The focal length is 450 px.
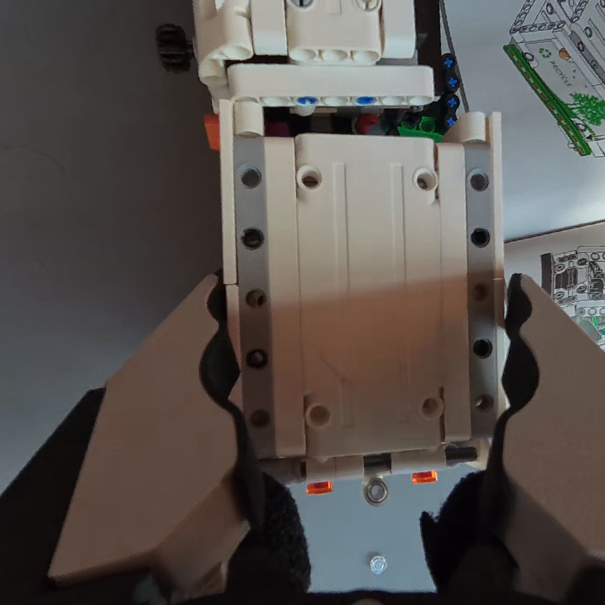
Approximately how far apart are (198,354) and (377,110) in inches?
3.63

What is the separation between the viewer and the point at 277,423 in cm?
12.4

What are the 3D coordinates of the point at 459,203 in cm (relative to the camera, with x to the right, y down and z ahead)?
(4.5, -2.8, 12.3)

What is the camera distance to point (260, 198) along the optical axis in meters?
0.122

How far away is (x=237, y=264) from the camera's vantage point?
0.123 metres

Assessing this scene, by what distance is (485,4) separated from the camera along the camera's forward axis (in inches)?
7.99

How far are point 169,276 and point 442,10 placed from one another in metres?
0.172

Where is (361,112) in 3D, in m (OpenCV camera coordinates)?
(0.019, -0.058, 0.139)

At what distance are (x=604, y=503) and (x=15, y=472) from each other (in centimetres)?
23.2

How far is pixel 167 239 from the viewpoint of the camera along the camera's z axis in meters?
0.212

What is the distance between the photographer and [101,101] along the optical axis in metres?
0.210

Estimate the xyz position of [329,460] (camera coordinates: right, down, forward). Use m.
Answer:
(0.009, 0.045, 0.127)

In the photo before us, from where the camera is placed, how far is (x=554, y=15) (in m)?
0.203

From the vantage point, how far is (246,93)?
0.397ft

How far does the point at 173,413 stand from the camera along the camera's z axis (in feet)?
0.283
